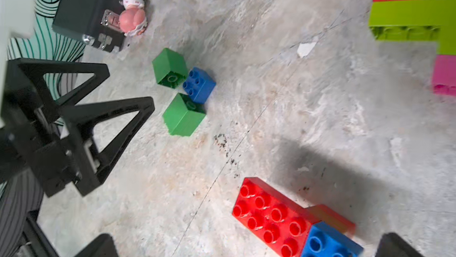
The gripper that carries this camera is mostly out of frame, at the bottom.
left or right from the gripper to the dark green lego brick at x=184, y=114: left
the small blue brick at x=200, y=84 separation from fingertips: 10.0 inches
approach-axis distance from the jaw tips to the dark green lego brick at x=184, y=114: 8.5 inches
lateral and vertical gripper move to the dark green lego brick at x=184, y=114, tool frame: 2.7 inches to the left; 3.0 inches down
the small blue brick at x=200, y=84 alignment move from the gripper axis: 2.1 inches to the left; 2.0 inches down
